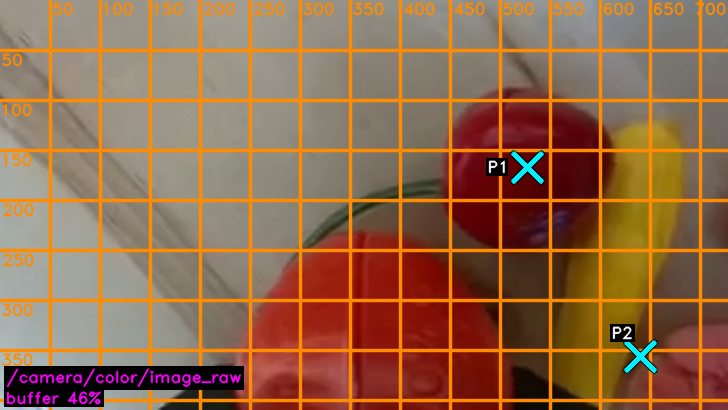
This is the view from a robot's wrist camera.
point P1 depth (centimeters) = 9.7
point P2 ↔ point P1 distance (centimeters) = 4.2
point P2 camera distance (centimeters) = 11.4
